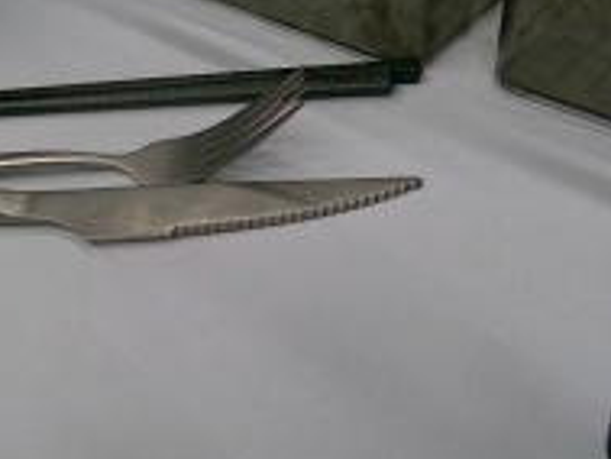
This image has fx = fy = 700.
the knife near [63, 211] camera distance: 203 mm
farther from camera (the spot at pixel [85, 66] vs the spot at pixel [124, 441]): the spot at pixel [85, 66]
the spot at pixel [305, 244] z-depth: 193 mm
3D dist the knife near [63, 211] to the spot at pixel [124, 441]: 79 mm
